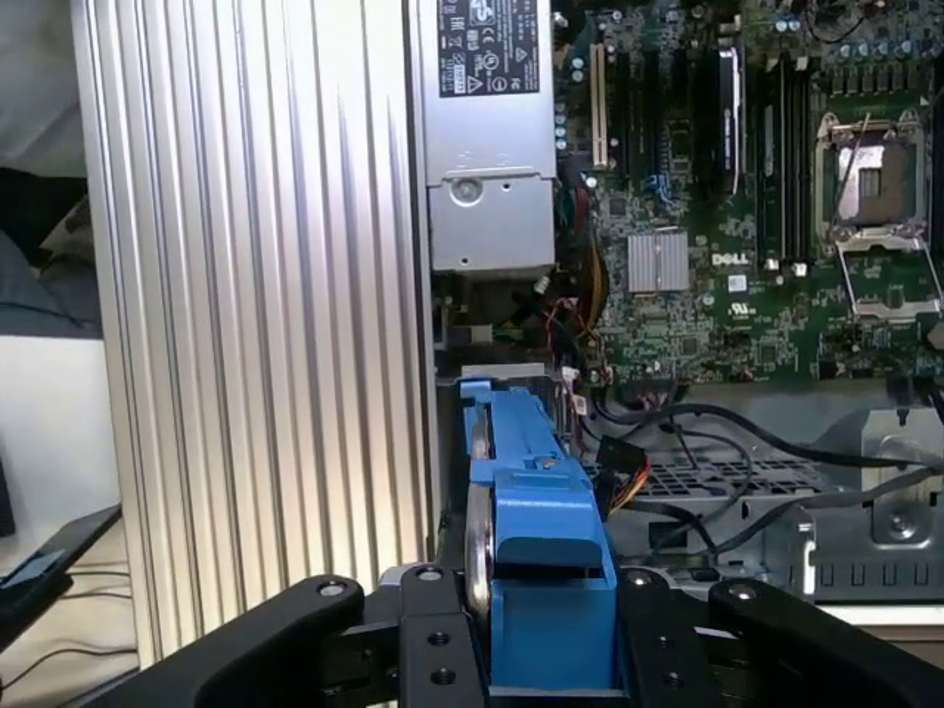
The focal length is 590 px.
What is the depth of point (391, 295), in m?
0.477
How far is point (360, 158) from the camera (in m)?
0.468
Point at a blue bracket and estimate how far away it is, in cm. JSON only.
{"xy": [555, 574], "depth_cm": 10.6}
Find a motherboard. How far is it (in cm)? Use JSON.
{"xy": [689, 162], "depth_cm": 43.0}
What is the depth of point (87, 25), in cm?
47.4
